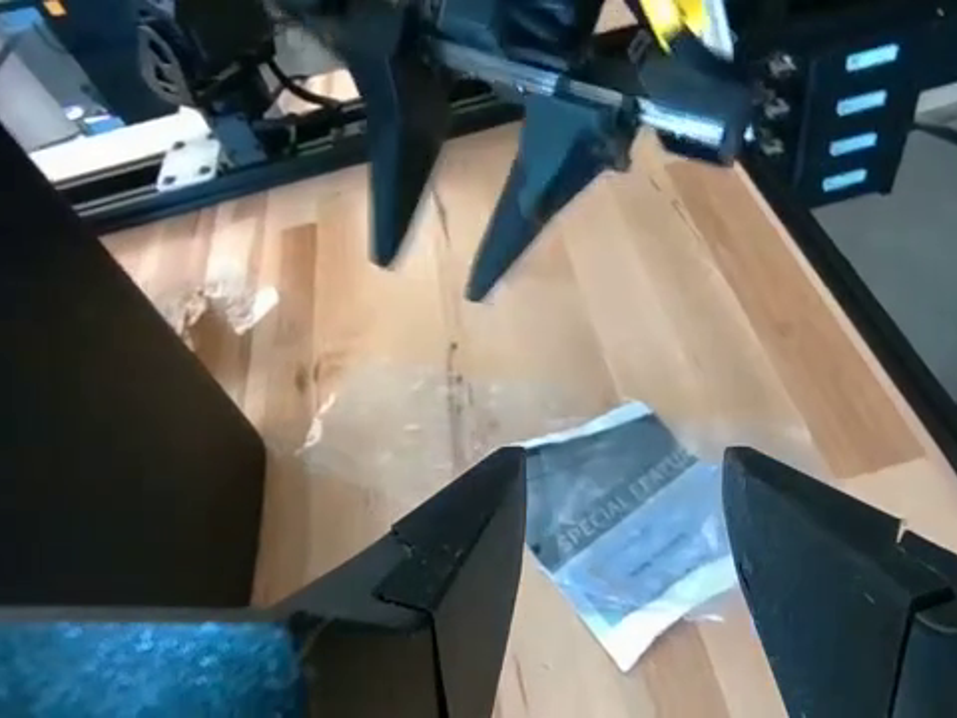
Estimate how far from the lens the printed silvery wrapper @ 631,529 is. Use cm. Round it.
~31 centimetres.
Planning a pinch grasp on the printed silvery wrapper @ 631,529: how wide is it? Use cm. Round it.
~9 centimetres.
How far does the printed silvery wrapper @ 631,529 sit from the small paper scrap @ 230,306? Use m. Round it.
~0.33 metres.
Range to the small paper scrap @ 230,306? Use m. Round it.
~0.46 metres.
